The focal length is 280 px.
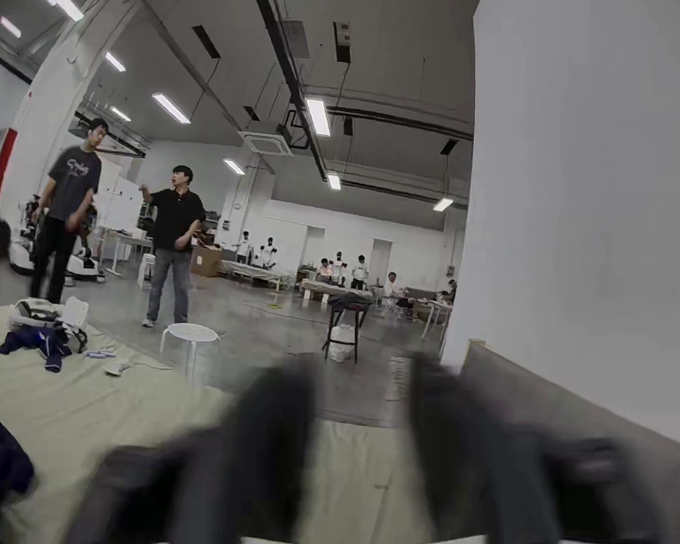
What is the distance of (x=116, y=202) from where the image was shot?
13.897ft

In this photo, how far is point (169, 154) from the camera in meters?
8.49

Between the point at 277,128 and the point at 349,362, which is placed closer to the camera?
the point at 349,362

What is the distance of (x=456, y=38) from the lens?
11.278 feet

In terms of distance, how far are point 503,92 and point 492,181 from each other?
448 mm

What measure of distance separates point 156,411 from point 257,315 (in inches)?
151.59

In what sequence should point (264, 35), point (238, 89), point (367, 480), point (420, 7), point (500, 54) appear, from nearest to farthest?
1. point (367, 480)
2. point (500, 54)
3. point (420, 7)
4. point (264, 35)
5. point (238, 89)

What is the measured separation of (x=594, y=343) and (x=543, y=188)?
0.50 m

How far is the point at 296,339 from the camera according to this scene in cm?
366.5

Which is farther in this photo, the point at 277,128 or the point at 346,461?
the point at 277,128

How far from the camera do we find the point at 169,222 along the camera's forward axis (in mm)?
2500

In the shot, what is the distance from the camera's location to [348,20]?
3606mm

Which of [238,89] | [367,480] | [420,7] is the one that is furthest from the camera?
[238,89]

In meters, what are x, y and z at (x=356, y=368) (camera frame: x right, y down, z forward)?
(0.168, 1.052, 2.925)

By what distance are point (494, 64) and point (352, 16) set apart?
4.26 m

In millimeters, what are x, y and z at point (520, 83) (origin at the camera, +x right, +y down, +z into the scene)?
(736, -752, 781)

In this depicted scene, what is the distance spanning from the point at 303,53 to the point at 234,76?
229.1 cm

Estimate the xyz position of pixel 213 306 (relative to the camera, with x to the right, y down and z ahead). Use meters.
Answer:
(-2.060, 0.598, 4.243)

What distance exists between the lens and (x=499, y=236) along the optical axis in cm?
95.5

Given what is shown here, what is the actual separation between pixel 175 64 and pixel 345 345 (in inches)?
302.37

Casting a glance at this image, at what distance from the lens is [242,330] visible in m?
3.47

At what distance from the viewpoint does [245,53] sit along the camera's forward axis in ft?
15.74

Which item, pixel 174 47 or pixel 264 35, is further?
pixel 264 35
